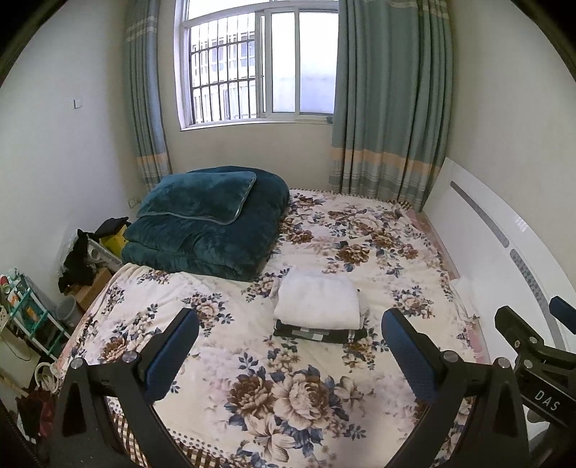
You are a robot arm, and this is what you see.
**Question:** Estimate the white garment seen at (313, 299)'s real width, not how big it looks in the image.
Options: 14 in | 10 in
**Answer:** 10 in

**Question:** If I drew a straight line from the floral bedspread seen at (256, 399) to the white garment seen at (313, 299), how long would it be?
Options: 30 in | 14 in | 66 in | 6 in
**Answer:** 14 in

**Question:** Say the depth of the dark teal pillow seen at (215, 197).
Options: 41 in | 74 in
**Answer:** 41 in

